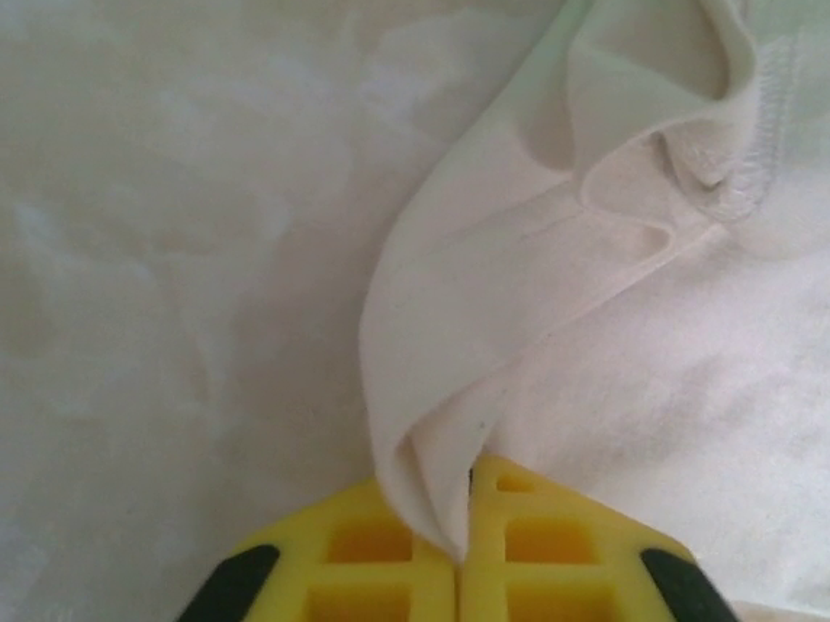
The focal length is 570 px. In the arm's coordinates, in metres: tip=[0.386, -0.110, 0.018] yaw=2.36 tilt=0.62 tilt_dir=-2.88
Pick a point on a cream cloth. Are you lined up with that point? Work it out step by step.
Cream cloth: pixel (701, 92)
Where the gripper would land, going straight down: (451, 480)
Offset right in the image ≈ 0.041 m
Offset up in the image ≈ 0.067 m
Image right, in the arm's axes = (cos(yaw), sin(yaw)) = (cos(2.36), sin(2.36)) = (-0.710, 0.704)
Image up, in the arm's axes = (-sin(yaw), cos(yaw)) = (-0.704, -0.710)
Move = offset right × image right + offset up × image up = 0.041 × (-0.710, 0.704) + 0.067 × (-0.704, -0.710) = (-0.076, -0.019) m
Target = tip + move = (0.386, -0.110) + (-0.076, -0.019) = (0.310, -0.129) m
Distance to move = √((-0.076)² + (-0.019)²) = 0.078 m
Lined up (within 0.02 m)? 0.078 ≥ 0.02, so no
